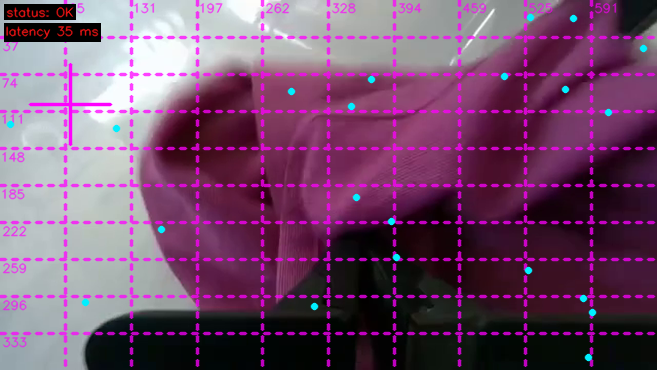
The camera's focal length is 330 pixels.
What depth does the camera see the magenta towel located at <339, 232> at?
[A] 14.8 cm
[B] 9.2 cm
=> [B]
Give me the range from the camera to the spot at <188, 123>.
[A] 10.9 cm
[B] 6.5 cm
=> [A]
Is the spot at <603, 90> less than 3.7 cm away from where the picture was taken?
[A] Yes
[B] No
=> [B]
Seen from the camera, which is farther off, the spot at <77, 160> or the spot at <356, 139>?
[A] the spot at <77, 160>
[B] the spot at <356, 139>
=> [A]
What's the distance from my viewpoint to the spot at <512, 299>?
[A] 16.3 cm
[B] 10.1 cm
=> [B]
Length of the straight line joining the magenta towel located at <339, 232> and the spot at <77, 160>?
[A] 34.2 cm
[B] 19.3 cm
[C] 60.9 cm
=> [B]
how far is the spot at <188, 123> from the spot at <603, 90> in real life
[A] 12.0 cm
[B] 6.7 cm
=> [A]
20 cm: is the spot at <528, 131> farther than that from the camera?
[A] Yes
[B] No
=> [B]
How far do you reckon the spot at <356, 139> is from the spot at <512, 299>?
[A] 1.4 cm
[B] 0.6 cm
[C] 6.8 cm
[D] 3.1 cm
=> [C]
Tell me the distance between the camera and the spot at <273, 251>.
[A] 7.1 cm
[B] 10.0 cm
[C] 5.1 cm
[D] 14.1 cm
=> [B]
